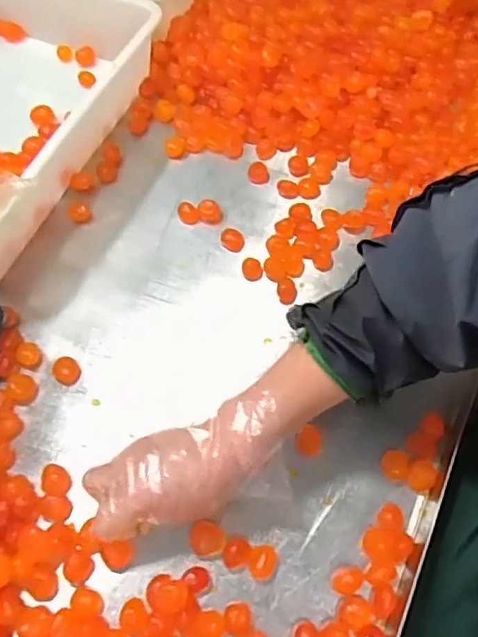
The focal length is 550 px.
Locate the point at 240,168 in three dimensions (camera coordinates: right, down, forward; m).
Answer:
(0.004, -0.192, 0.689)

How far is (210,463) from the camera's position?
0.435 metres

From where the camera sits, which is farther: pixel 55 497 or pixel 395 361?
pixel 55 497

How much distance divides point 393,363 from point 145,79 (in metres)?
0.543

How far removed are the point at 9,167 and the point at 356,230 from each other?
42.4 cm

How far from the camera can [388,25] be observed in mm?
728

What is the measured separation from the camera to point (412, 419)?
53.2cm

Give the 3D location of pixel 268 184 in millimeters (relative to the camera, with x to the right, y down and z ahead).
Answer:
(39, -167, 673)

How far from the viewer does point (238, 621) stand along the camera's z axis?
460mm

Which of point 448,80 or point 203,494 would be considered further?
point 448,80

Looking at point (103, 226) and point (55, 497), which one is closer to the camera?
point (55, 497)

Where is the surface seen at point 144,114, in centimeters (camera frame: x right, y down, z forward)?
(-12.0, -26.7, 71.8)

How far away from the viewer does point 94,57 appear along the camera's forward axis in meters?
0.757

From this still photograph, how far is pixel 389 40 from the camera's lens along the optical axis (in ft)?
2.306

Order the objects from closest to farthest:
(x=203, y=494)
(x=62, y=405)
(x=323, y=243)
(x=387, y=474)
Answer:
(x=203, y=494)
(x=387, y=474)
(x=62, y=405)
(x=323, y=243)

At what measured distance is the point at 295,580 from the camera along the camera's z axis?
48.5cm

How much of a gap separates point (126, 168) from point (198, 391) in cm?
30.9

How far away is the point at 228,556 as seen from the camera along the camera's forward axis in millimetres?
487

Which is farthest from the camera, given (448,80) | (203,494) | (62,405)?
(448,80)

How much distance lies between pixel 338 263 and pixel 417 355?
23.4cm

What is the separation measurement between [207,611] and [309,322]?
10.11 inches

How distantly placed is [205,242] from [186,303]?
0.080m

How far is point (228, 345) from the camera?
0.588 meters
